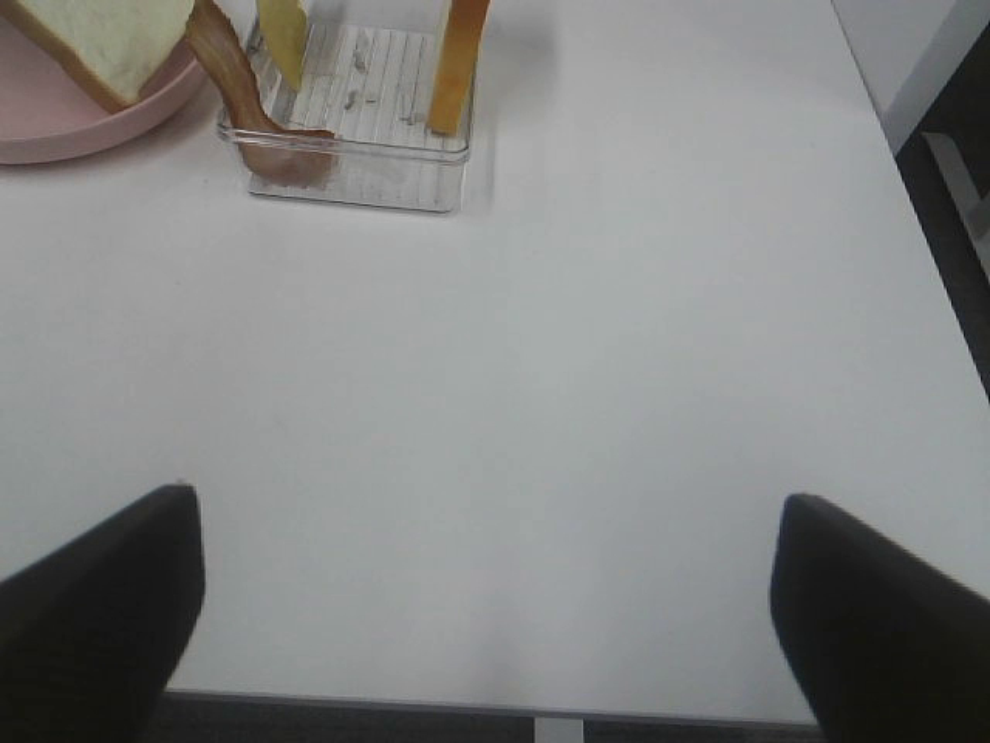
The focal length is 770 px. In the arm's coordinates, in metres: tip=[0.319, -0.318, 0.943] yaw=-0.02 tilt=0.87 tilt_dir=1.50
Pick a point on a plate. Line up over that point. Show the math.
Plate: pixel (50, 119)
Where the gripper would land: (454, 684)
Offset right in the picture ≈ -0.234 m
Offset up in the picture ≈ 0.298 m
Picture right, in the arm's axes = (cos(yaw), sin(yaw)) = (cos(-0.02), sin(-0.02)) = (1.000, -0.020)
Picture up, in the arm's axes = (-sin(yaw), cos(yaw)) = (0.020, 1.000)
Move = offset right * picture right + offset up * picture up = -0.234 * (1.000, -0.020) + 0.298 * (0.020, 1.000) = (-0.228, 0.303) m
Target = tip + move = (0.319, -0.318) + (-0.228, 0.303) = (0.091, -0.015) m
Length of the move = sqrt((-0.228)^2 + 0.303^2) = 0.379 m
Lined up already (within 0.02 m)? 0.379 >= 0.02, so no
